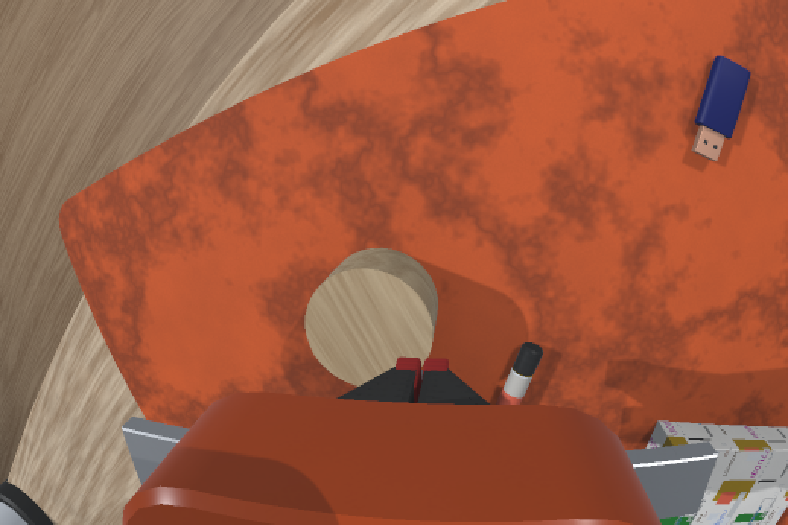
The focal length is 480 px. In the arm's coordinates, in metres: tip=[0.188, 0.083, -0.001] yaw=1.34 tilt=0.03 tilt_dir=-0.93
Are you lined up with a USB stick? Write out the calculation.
USB stick: at (720, 107)
Spot straight below the gripper: (431, 331)
Gap right in the picture ≈ 0.119 m
Gap up in the picture ≈ 0.091 m
Picture right, in the arm's axes = (cos(yaw), sin(yaw)) = (cos(1.34), sin(1.34)) = (0.229, 0.973)
Picture up, in the arm's axes = (-sin(yaw), cos(yaw)) = (-0.973, 0.229)
Move = gap right × picture right + gap up × picture up = 0.119 × (0.229, 0.973) + 0.091 × (-0.973, 0.229) = (-0.061, 0.137) m
Target = tip + move = (0.188, 0.083) + (-0.061, 0.137) = (0.127, 0.220) m
Distance to move = √((-0.061)² + 0.137²) = 0.150 m
Lined up (within 0.02 m)? 0.150 ≥ 0.02, so no
